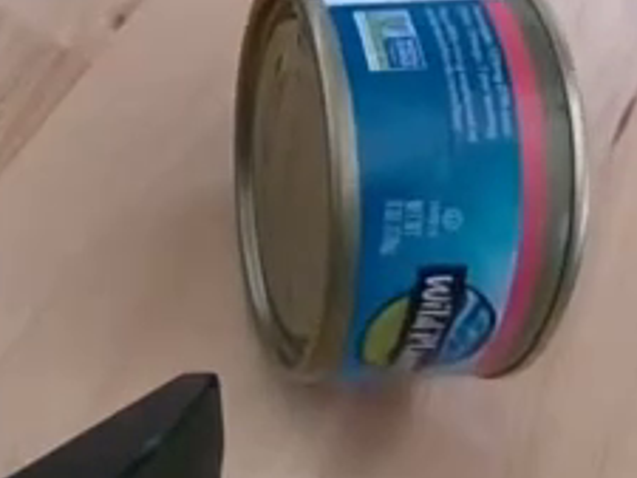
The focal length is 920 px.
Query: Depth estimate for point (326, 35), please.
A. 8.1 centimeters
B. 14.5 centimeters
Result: B
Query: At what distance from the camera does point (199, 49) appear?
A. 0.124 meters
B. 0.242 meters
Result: B
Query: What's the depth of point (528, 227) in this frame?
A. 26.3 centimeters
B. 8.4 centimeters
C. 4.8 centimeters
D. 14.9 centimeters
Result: D
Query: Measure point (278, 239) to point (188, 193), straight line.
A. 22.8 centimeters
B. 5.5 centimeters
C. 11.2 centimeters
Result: B
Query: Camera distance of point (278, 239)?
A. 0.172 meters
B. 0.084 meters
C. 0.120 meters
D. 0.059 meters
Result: A
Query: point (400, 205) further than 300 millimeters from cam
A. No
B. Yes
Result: A
